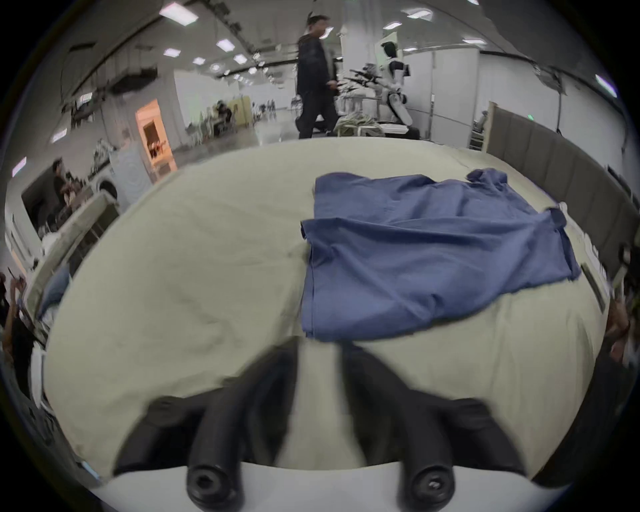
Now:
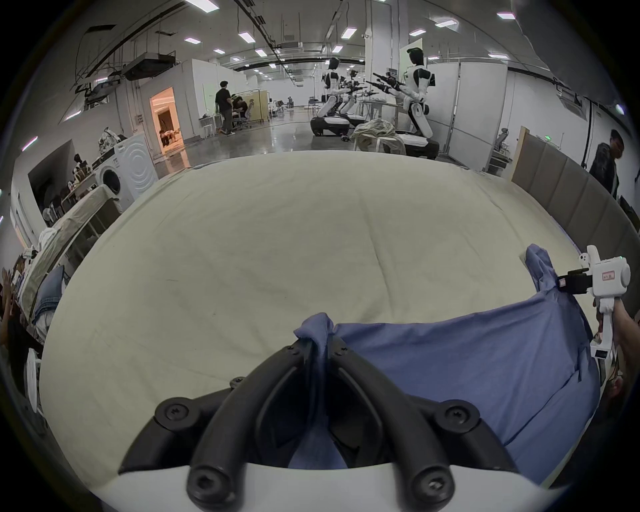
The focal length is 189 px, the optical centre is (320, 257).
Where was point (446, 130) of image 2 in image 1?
[426, 117]
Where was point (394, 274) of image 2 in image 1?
[374, 198]
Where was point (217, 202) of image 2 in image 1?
[226, 177]
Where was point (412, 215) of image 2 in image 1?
[387, 169]
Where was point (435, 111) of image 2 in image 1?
[414, 100]
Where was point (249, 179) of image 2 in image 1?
[249, 161]
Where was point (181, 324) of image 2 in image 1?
[207, 245]
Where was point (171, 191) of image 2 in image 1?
[178, 180]
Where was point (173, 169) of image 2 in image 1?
[164, 178]
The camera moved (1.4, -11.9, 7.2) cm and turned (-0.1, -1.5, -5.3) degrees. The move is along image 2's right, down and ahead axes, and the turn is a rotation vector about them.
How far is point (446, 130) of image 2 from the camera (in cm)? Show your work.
Match in image 1: (426, 117)
Lens distortion: too large to triangulate
Estimated depth ≈ 227.9 cm
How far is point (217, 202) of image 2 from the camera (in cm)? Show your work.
Match in image 1: (226, 177)
Lens distortion: too large to triangulate
Estimated depth ≈ 40.5 cm
